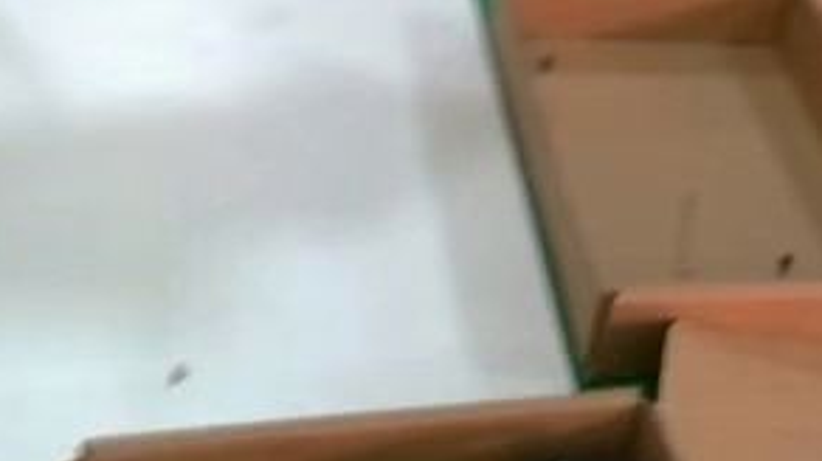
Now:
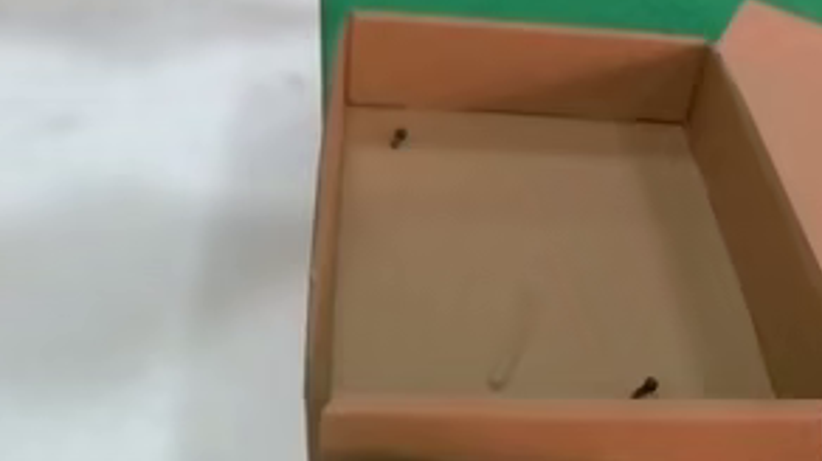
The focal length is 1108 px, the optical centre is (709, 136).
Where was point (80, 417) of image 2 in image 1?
[359, 251]
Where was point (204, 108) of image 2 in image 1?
[384, 7]
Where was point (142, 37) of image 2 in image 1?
out of view
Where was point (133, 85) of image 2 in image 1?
out of view
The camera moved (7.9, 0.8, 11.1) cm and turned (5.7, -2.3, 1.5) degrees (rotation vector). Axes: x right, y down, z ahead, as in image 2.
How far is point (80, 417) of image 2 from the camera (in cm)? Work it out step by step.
Match in image 1: (359, 251)
Lens distortion: too large to triangulate
Estimated depth ≈ 36.4 cm
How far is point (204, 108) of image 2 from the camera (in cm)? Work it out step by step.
Match in image 1: (384, 7)
Lens distortion: small
Corrected for the turn = (384, 7) rotated by (-5.7, 2.3, -1.5) degrees = (432, 126)
Parallax in x = 432 − 204 = 228 px
Pixels from centre = 432 − 709 = -277 px
Depth = (focal length × move right − pixels from centre × move ahead) / parallax = (1108 × 7.9 − (-277) × 11.1) / 228 = (8753.2 − (-3074.7)) / 228 = 11827.9 / 228 = 51.9 cm
